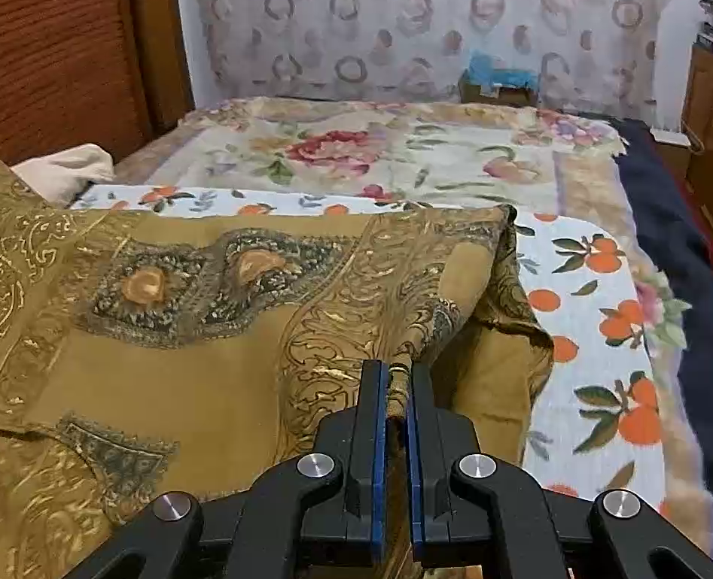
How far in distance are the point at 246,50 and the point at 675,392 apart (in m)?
2.331

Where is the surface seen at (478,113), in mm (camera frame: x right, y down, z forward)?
(369, -539, 1331)

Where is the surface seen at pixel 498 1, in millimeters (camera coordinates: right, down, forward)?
(600, -1250, 1690)

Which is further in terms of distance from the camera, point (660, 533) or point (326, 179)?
point (326, 179)

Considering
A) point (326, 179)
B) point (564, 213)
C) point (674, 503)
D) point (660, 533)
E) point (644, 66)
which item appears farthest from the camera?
point (644, 66)

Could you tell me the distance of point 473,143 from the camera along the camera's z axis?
1.174m

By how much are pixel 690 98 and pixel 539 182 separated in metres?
1.341

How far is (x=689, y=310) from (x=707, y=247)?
0.257m

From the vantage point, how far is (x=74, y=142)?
1076 millimetres

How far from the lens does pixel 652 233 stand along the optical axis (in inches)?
32.81

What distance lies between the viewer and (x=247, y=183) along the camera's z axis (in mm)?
1087

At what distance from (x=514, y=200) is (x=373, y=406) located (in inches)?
36.72

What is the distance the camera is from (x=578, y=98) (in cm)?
182.8

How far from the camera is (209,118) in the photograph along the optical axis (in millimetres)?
1399

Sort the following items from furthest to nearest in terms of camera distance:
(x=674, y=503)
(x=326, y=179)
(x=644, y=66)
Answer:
(x=644, y=66)
(x=326, y=179)
(x=674, y=503)

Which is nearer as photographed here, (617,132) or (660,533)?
(660,533)

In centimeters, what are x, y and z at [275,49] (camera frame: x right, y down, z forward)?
(-42.4, -118.7, 209.9)

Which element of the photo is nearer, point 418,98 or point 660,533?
point 660,533

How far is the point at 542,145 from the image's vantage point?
3.769ft

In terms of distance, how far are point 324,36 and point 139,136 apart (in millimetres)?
1112

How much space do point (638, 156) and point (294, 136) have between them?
0.974m

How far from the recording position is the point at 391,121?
1310mm

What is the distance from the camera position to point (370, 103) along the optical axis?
1437 millimetres
